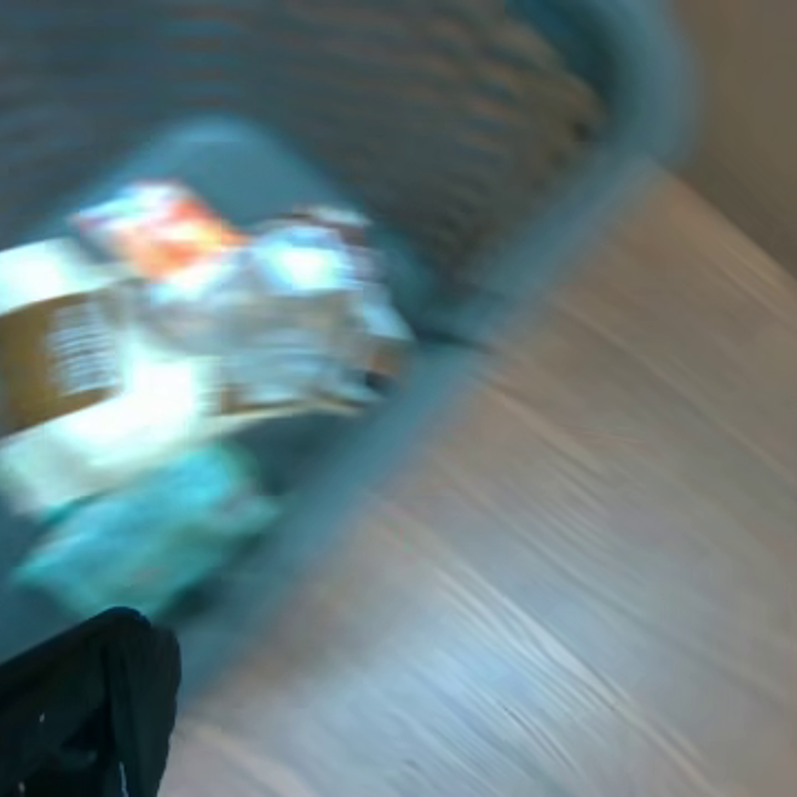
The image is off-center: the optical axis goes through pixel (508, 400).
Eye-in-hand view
Question: how far away is the brown label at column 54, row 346 from the gripper's fingertips in x, y and z? use inches and camera axes x right, y down, z forward, measuring from the fingertips.
Answer: (-9.7, -2.5, 11.5)

